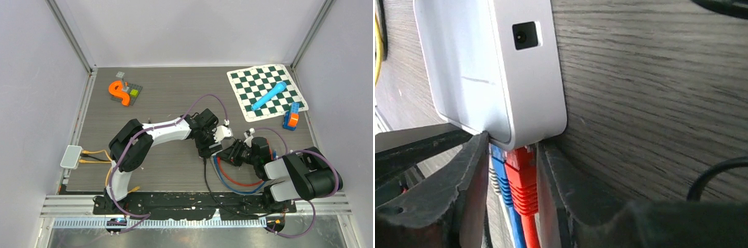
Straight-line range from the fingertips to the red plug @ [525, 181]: 1.6 cm.
